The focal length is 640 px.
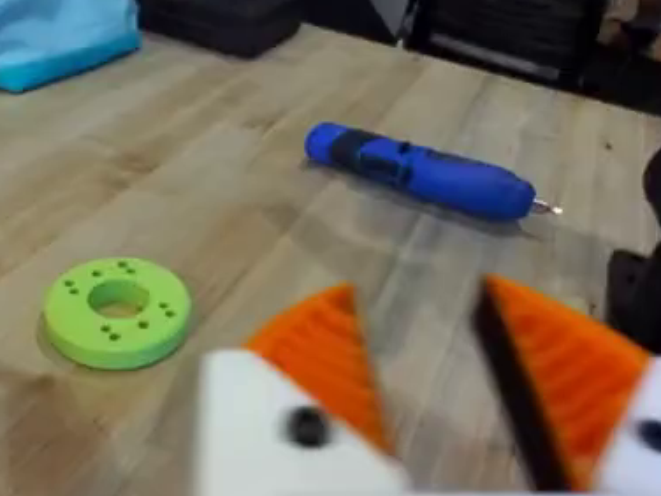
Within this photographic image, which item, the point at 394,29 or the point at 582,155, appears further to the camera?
the point at 394,29

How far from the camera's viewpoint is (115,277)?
1.306 ft

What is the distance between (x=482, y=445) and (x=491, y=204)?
241 millimetres

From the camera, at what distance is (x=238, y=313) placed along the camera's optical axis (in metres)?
0.422

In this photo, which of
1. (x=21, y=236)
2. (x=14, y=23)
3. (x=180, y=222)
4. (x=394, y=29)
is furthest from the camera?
(x=394, y=29)

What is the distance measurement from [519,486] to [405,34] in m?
1.706

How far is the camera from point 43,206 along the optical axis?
48.0 cm

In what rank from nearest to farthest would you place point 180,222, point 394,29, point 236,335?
point 236,335, point 180,222, point 394,29

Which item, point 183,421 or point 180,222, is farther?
point 180,222

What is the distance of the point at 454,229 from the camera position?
56.0 cm

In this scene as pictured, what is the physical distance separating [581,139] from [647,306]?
0.375 m

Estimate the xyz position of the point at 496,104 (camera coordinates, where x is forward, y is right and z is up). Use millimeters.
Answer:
(823, 201, 175)

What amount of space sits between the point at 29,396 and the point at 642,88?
66.11 inches

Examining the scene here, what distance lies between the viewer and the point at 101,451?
316 millimetres

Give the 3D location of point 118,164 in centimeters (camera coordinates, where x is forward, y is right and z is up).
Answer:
(55.2, -18.7, 7.4)

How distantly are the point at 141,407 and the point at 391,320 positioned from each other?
0.182m

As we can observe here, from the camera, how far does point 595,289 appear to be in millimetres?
525

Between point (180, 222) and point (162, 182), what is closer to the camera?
point (180, 222)

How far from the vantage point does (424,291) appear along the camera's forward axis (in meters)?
0.482

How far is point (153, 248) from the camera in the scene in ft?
1.516

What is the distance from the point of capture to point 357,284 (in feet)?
1.555

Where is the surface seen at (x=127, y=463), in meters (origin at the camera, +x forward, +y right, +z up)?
(0.314, -0.103, -0.110)

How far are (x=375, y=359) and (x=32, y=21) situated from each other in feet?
1.646
